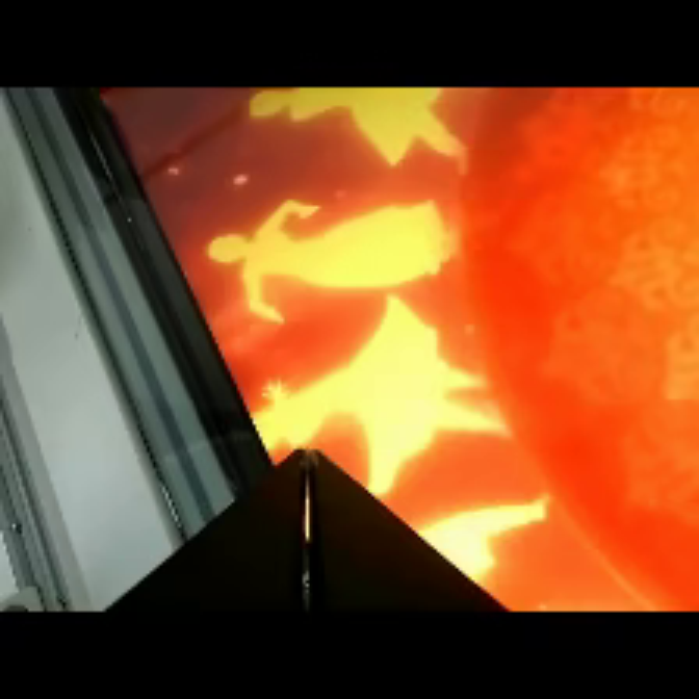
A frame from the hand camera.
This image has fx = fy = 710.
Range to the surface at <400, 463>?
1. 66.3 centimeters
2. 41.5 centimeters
2
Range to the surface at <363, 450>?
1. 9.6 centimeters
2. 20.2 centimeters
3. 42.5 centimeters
3
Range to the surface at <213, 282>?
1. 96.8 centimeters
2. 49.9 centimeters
2
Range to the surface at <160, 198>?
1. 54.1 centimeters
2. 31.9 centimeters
1
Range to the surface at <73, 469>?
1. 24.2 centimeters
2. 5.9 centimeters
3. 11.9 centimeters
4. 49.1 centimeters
4
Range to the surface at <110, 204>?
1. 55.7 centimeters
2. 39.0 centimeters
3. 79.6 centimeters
1
